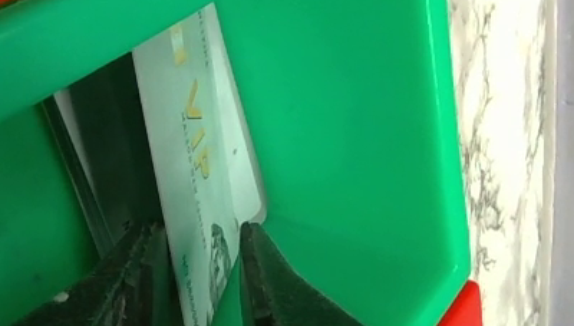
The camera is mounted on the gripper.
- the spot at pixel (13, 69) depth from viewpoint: 6.8cm.
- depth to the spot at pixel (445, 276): 17.3cm.
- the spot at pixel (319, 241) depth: 19.5cm.
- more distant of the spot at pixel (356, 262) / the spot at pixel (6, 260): The spot at pixel (356, 262).
